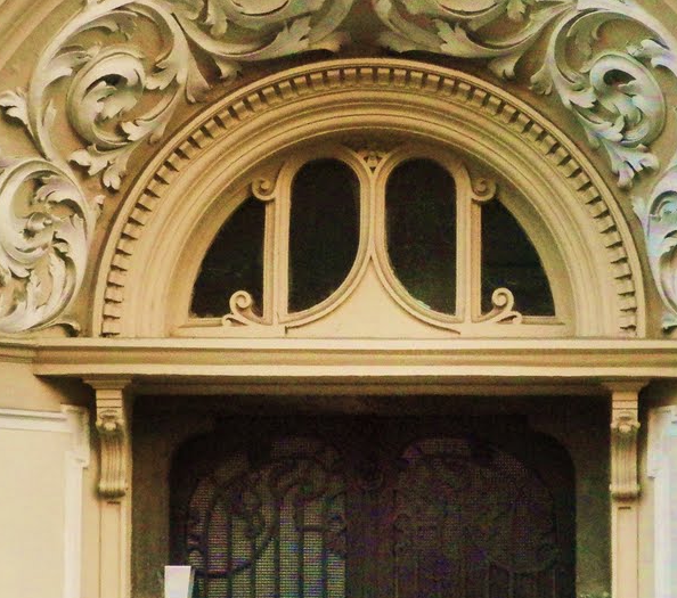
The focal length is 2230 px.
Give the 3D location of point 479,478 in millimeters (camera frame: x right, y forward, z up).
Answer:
(739, 11720, -946)

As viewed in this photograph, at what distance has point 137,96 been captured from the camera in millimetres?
11146

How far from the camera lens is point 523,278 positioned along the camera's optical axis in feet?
38.1

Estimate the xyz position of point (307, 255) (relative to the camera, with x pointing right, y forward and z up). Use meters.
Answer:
(-0.16, 11.65, 0.23)

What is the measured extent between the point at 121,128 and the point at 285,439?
188 centimetres

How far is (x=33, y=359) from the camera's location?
436 inches

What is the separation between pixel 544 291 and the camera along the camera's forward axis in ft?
38.0

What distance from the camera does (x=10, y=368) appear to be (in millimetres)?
11010

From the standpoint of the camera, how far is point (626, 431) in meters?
11.1

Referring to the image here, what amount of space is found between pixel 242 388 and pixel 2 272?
4.42ft

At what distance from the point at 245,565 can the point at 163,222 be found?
1.85 m

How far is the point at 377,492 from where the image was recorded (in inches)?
461

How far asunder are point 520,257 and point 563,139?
0.69 metres

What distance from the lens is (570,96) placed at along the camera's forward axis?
11.2 meters

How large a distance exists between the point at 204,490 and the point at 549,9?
10.2 ft

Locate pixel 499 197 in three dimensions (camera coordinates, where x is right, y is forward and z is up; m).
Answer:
(0.84, 11.66, 0.53)

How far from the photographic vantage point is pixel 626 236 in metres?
11.3

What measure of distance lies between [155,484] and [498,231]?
223 cm
